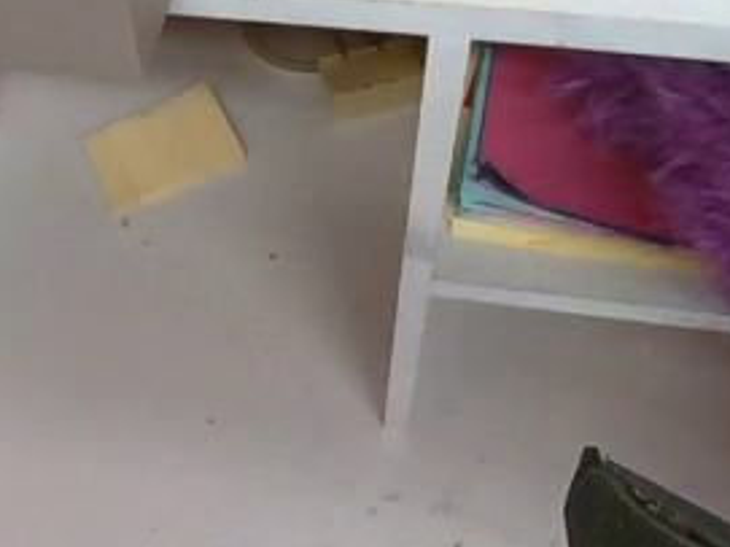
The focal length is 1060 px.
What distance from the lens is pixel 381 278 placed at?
52.2 cm

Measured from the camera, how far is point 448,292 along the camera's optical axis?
381mm

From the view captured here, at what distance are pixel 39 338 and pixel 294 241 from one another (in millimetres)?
135

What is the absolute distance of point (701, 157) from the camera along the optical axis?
32.0 centimetres

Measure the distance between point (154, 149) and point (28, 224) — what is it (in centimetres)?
7.8

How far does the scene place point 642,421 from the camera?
0.48 metres

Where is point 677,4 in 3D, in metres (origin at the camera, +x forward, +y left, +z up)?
(0.276, -0.076, 0.066)

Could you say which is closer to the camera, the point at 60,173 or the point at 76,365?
the point at 76,365

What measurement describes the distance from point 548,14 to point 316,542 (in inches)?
10.12

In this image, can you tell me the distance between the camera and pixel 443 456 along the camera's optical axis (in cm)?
47.2

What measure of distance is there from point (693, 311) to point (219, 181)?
0.27m

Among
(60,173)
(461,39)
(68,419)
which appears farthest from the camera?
(60,173)

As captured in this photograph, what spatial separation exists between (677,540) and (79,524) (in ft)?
1.24

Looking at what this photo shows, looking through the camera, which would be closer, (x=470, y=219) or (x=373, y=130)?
(x=470, y=219)

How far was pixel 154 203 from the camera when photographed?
54.4 cm

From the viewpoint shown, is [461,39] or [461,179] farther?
[461,179]

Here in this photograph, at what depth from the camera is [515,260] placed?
0.38 meters

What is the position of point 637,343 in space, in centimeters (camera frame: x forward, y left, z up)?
(50.6, -12.5, -3.3)

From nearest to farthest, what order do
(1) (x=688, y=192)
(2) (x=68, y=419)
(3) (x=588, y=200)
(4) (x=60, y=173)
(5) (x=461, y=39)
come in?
(5) (x=461, y=39) < (1) (x=688, y=192) < (3) (x=588, y=200) < (2) (x=68, y=419) < (4) (x=60, y=173)

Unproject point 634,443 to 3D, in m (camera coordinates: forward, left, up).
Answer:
(0.478, -0.118, -0.076)

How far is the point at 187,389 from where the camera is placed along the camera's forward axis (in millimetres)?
485

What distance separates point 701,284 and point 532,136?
78mm

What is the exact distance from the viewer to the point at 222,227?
1.759 feet
